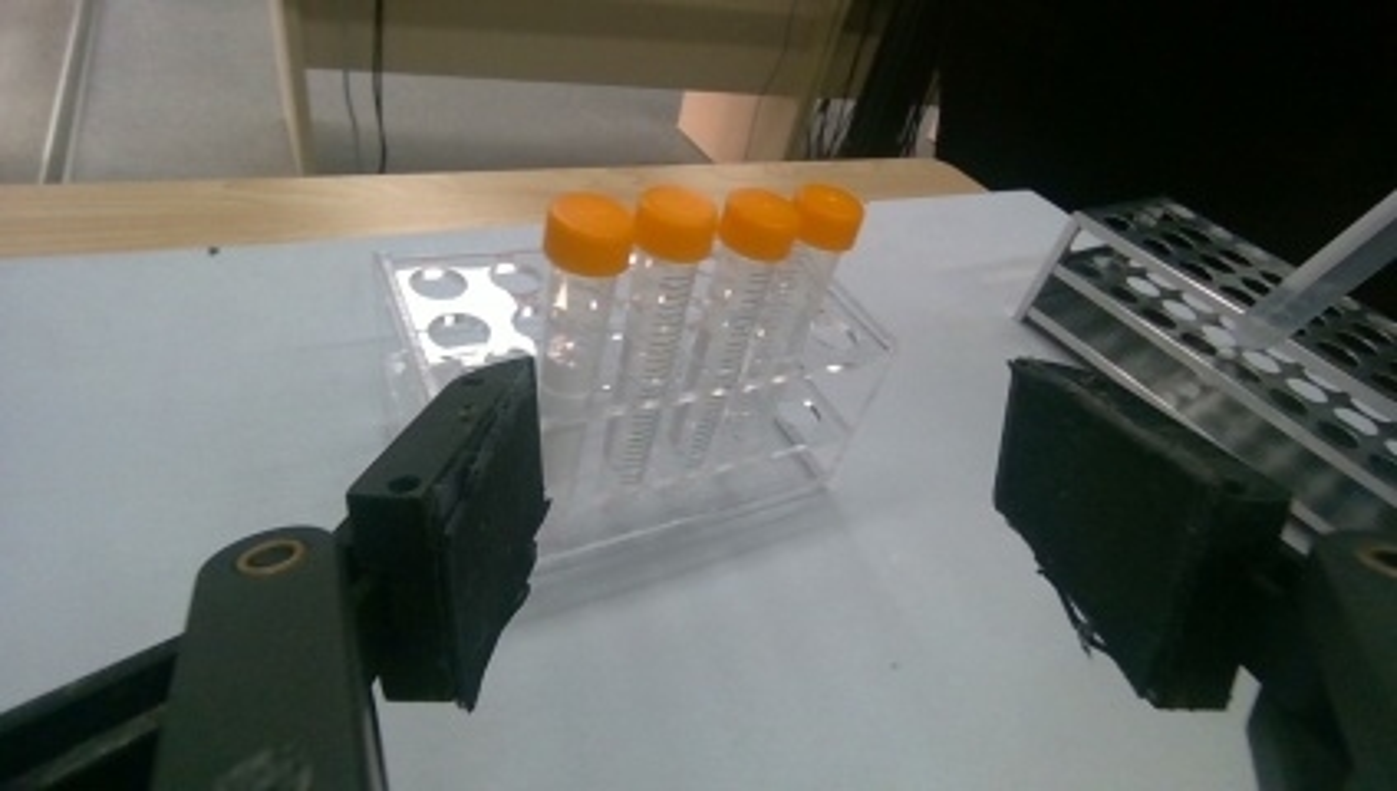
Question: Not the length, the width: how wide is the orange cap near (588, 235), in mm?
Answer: 19mm.

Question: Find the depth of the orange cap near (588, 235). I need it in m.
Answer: 0.160m.

